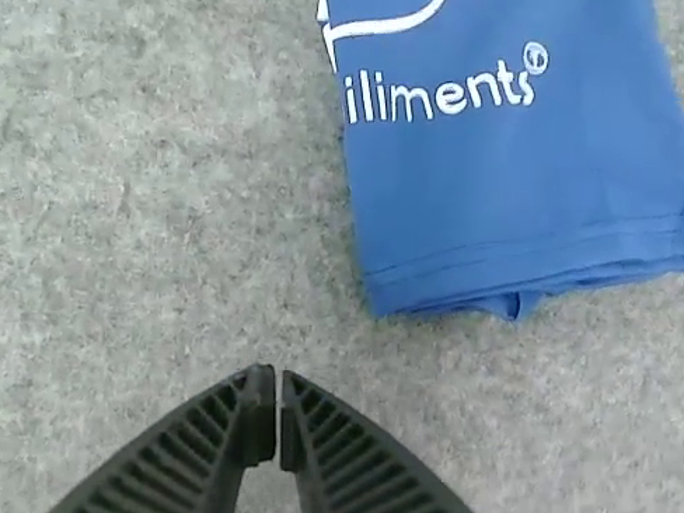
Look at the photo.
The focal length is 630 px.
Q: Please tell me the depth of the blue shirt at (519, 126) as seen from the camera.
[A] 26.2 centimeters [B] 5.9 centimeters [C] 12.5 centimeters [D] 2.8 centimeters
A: A
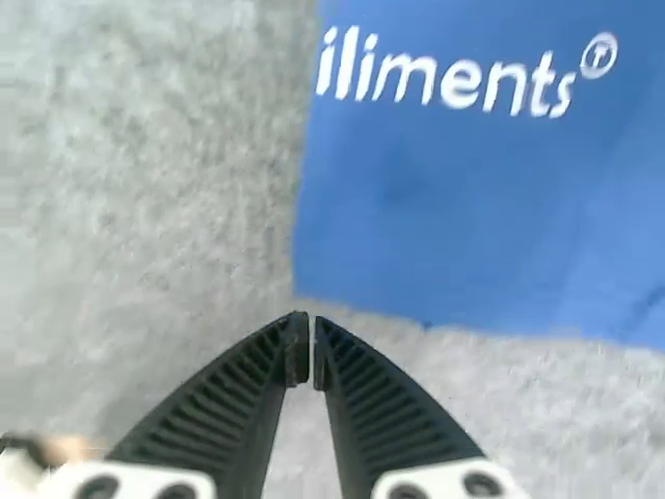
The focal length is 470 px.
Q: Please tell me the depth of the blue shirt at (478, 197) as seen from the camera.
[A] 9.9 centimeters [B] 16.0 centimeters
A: B
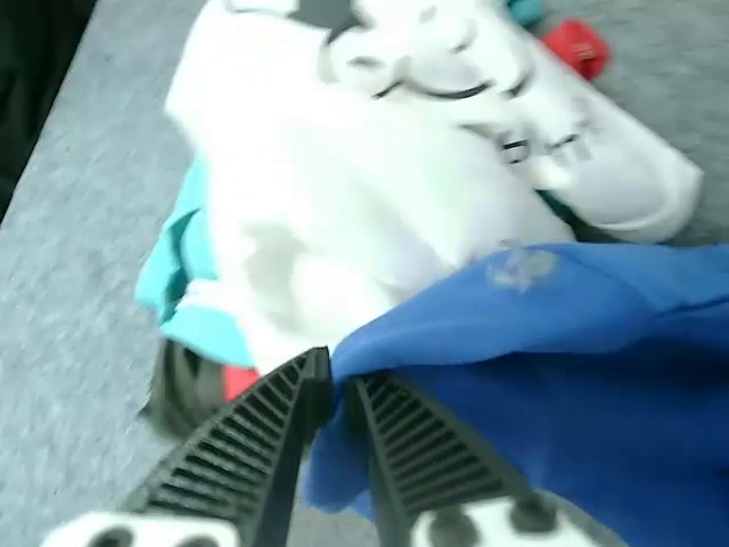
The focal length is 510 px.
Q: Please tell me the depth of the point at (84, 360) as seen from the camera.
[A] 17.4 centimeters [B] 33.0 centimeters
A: B
